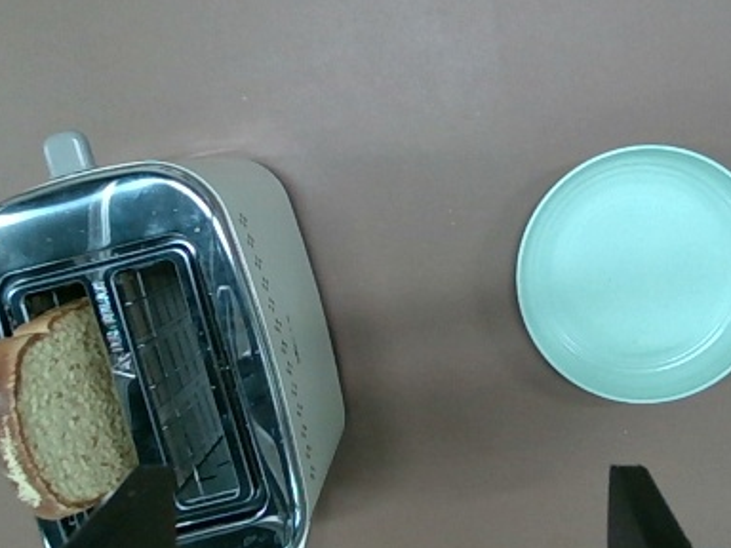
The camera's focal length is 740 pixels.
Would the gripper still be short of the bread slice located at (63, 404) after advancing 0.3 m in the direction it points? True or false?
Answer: False.
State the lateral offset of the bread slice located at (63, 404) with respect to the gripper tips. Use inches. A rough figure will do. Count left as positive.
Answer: 7
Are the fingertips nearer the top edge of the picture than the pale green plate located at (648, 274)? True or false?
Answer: False.
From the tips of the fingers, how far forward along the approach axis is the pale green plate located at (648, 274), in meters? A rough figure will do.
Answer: 0.41
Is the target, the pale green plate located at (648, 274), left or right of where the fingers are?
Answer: right
